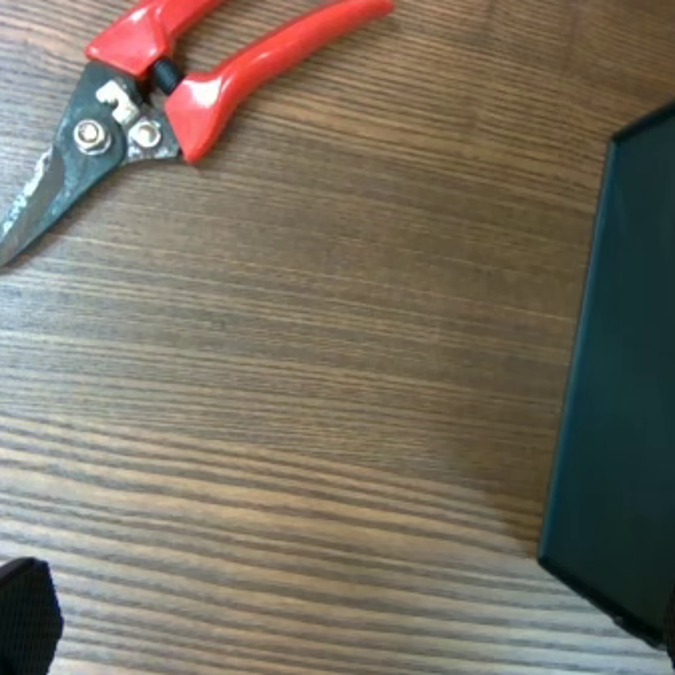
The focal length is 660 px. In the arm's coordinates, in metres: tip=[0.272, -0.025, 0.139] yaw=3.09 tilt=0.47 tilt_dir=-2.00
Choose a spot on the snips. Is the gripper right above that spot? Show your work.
Snips: at (175, 97)
Where the gripper would land: (286, 438)
Error right in the image: about -0.040 m
Error up in the image: about 0.119 m
Image right, in the arm's axes = (cos(yaw), sin(yaw)) = (cos(3.09), sin(3.09)) = (-0.999, 0.052)
Image up, in the arm's axes = (-sin(yaw), cos(yaw)) = (-0.052, -0.999)
Move = error right * image right + error up * image up = -0.040 * (-0.999, 0.052) + 0.119 * (-0.052, -0.999) = (0.034, -0.121) m
Goal = tip + move = (0.272, -0.025) + (0.034, -0.121) = (0.306, -0.146) m
Distance to move = sqrt(0.034^2 + (-0.121)^2) = 0.126 m
Lined up (within 0.02 m)? 0.126 >= 0.02, so no
